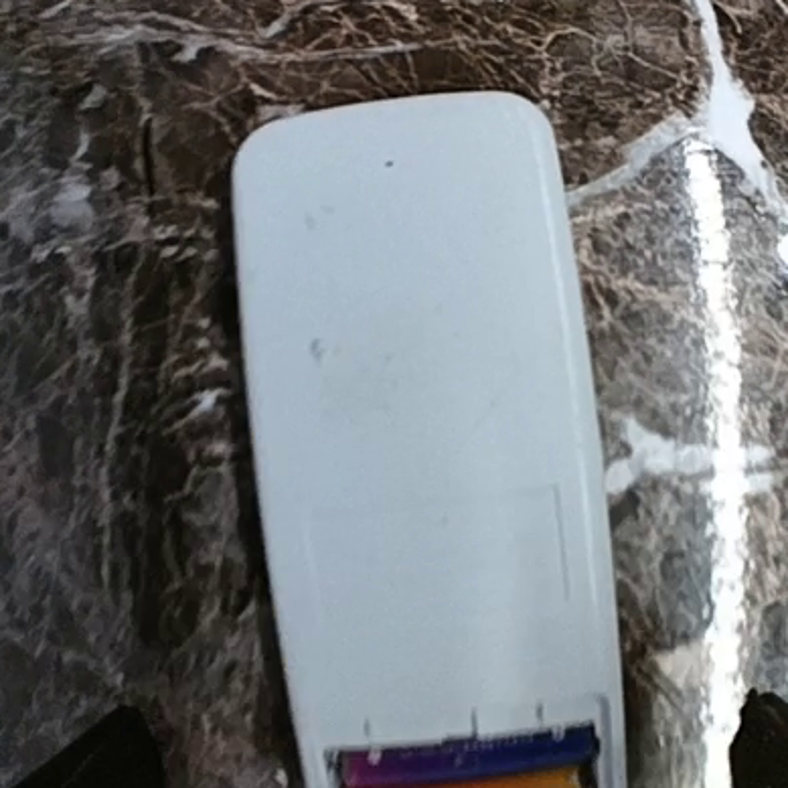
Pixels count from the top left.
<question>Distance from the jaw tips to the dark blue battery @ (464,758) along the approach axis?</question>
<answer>7 mm.</answer>
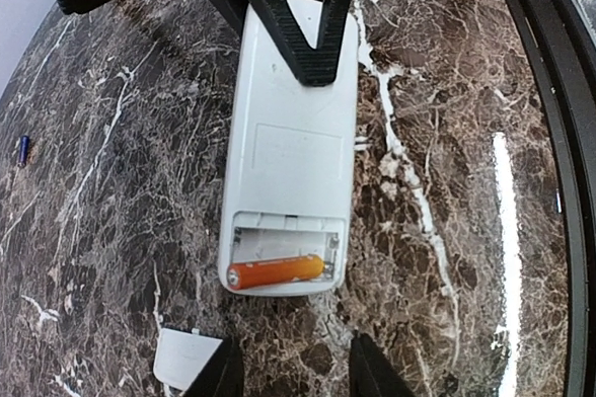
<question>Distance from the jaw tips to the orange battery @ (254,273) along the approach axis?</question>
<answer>37 mm.</answer>
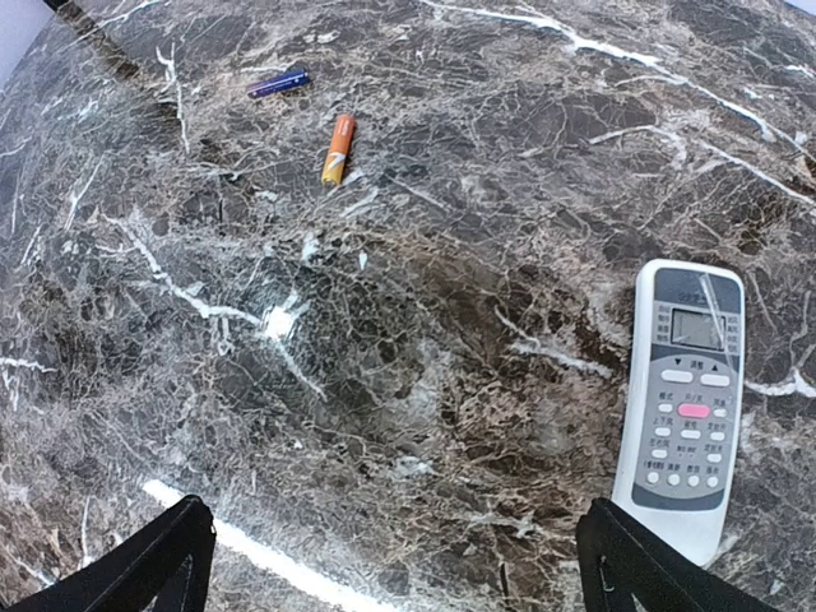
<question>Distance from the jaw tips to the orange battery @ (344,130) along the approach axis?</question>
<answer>188 mm.</answer>
